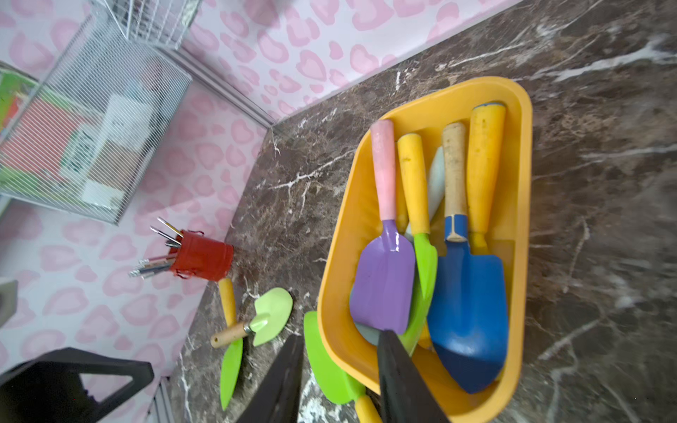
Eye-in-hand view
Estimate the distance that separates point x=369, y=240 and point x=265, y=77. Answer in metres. 0.520 m
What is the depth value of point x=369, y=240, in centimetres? 27.4 cm
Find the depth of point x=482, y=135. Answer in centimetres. 19.8 cm
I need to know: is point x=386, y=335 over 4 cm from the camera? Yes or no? yes
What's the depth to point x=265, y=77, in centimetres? 59.6 cm
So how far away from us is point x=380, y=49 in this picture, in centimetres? 43.1 cm
